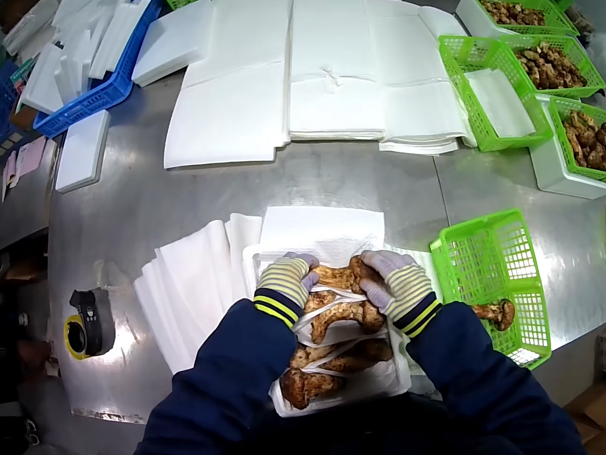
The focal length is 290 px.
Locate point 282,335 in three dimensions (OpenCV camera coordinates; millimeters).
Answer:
(-26, 130, 337)

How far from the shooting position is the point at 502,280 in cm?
54.3

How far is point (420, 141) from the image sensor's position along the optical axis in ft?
1.961

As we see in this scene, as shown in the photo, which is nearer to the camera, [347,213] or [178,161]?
[347,213]

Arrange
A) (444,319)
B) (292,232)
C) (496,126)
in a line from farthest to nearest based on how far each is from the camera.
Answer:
(496,126)
(292,232)
(444,319)

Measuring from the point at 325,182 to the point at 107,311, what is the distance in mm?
599

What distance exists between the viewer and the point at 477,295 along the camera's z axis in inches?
21.34

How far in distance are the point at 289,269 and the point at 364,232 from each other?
0.145 metres

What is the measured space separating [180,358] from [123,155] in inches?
21.20

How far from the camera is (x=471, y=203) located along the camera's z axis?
1.992 feet

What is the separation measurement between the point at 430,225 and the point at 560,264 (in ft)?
1.369

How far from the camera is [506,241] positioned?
1.842 feet

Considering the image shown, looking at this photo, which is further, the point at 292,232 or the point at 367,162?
the point at 367,162

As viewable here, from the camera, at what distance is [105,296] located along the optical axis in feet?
1.872

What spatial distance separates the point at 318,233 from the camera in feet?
1.524

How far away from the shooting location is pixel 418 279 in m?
0.376

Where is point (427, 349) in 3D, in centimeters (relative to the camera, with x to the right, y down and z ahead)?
(15.9, 15.4, 32.4)

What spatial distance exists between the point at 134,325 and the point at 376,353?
52.6 centimetres

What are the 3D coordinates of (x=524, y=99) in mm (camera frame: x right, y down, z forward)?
(563, -369, 551)

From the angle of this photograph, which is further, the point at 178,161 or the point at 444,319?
the point at 178,161

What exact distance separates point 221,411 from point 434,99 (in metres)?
0.704

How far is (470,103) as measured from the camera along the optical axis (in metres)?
0.574

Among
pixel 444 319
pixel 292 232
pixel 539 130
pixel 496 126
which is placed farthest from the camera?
pixel 496 126
